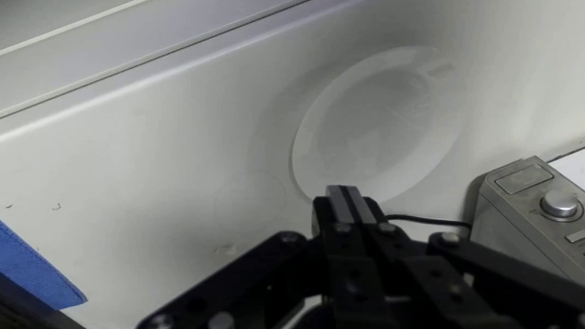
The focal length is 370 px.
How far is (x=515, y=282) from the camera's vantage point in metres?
0.104

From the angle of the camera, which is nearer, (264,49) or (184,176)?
(264,49)

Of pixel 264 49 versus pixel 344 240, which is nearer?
pixel 344 240

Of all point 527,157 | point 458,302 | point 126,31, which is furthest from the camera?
point 527,157

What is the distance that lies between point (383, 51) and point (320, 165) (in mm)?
122

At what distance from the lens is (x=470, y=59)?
0.374m

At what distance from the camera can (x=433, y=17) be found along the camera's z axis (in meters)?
0.330

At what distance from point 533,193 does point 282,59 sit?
0.343 metres

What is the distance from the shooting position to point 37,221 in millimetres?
323

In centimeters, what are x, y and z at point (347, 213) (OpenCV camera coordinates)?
(2.1, 1.9, 14.3)

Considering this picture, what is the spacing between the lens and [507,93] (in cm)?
42.2

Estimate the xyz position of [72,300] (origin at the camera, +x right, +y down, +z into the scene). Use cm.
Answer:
(-24.2, 15.0, 39.4)

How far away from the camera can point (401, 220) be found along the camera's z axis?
508 mm

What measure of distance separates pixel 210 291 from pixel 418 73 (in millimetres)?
319

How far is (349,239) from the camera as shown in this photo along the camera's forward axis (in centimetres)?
12.0

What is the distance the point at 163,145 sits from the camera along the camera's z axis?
31.9 cm

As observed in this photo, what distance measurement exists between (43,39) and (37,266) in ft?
0.953
